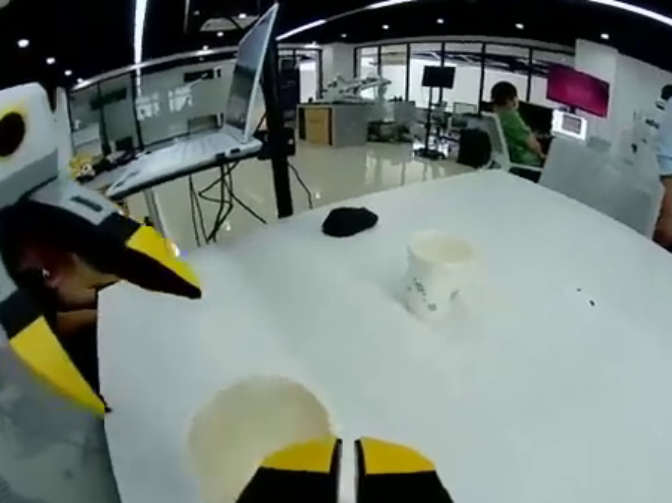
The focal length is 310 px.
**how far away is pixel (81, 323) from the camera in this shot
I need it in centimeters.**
57.4

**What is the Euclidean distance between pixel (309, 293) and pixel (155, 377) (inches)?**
8.3

